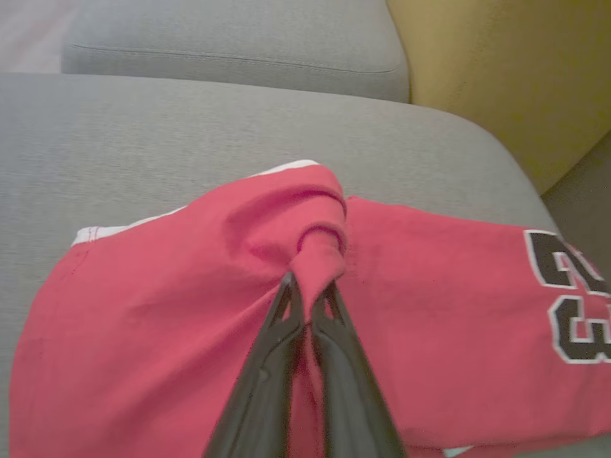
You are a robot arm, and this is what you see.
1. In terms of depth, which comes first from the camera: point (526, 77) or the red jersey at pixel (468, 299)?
The red jersey at pixel (468, 299)
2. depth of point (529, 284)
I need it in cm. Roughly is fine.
21 cm
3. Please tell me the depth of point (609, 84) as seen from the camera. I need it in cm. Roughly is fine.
43 cm
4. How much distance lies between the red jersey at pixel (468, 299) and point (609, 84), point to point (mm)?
467 mm
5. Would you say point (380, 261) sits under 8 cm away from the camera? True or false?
False
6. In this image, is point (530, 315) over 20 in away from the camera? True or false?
False
